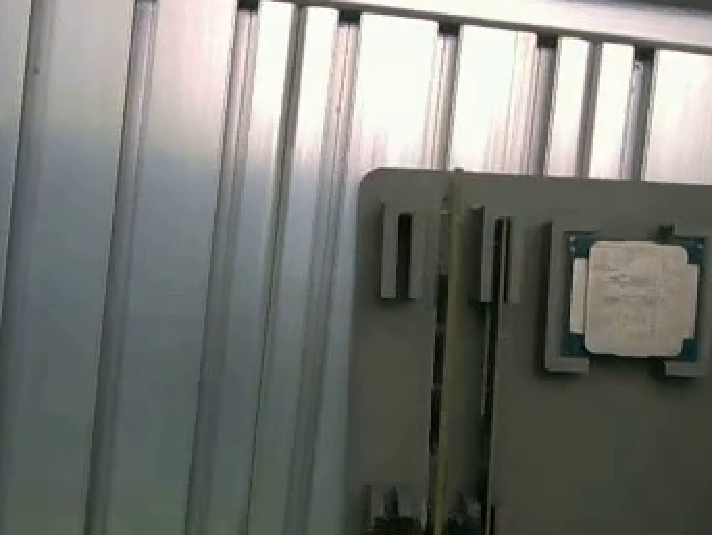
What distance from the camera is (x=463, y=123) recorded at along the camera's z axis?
32.6 centimetres

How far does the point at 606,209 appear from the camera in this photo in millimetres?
320

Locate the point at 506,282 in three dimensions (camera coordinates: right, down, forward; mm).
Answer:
(55, 5, 298)

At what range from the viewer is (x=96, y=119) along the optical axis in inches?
12.73

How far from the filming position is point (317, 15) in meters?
0.326

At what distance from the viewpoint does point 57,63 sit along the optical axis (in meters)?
0.323

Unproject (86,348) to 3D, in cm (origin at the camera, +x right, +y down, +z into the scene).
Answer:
(-10.5, 3.2, 32.1)

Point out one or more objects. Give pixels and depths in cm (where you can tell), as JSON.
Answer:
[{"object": "processor chip", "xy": [633, 298], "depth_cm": 30.6}, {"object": "ram", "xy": [444, 388]}]

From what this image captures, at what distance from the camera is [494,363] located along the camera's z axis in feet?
1.015

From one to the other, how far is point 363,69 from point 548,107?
0.248 feet

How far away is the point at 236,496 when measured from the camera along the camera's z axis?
1.055ft

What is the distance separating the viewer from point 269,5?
12.80 inches

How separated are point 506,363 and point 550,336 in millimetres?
21

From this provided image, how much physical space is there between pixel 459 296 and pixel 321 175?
0.072 m

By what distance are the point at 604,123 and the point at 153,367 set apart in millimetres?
203
